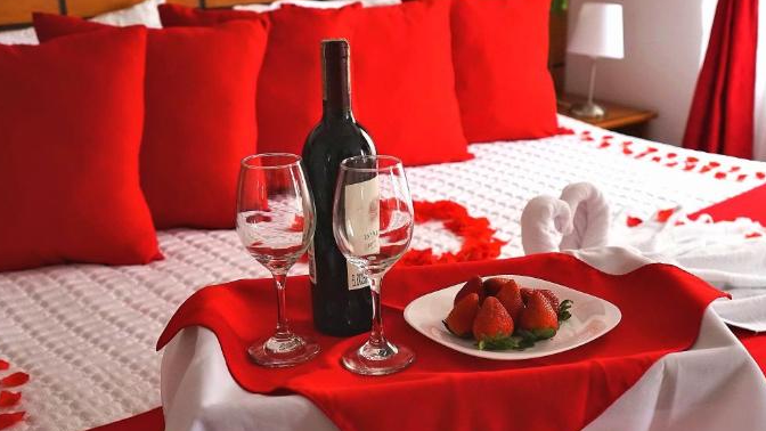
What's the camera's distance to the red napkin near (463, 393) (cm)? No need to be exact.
112

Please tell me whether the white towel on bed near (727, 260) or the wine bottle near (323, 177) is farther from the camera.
white towel on bed

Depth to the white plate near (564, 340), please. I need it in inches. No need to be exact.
48

